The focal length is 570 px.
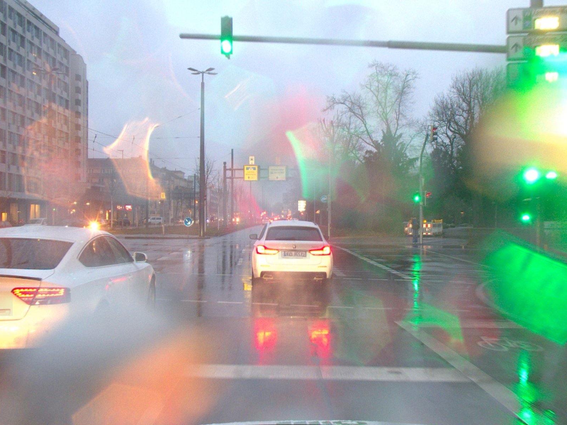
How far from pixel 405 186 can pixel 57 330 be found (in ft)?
186

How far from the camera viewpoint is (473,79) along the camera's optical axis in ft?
41.2

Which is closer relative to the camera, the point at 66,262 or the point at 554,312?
the point at 66,262

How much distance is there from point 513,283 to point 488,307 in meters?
1.94

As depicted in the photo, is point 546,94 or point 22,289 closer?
point 22,289

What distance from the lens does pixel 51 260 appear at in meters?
5.19

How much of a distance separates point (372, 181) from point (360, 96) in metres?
15.7

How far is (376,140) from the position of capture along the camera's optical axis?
67.7 metres

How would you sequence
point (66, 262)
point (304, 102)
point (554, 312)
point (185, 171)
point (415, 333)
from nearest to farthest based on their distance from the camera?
point (66, 262) < point (415, 333) < point (554, 312) < point (185, 171) < point (304, 102)

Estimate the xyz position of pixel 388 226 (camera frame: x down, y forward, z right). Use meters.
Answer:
(1.11, 48.60, 8.95)

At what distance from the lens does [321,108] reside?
64.5 m

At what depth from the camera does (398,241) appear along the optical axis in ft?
165

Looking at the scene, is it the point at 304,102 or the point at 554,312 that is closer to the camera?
the point at 554,312

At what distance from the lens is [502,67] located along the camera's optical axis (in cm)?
1245

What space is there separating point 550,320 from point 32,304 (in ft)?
24.9

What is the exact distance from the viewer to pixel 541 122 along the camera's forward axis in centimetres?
1235

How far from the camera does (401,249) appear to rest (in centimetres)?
5008

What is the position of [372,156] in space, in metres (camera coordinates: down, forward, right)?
(-5.74, 61.55, 9.63)

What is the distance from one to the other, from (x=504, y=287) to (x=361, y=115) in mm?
55698

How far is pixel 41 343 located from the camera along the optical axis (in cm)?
481

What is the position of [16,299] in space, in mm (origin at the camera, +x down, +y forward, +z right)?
(693, 4821, -2230)

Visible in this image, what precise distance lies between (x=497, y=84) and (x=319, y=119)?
52853mm

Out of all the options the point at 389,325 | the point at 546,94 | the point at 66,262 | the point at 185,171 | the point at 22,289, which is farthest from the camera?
the point at 185,171
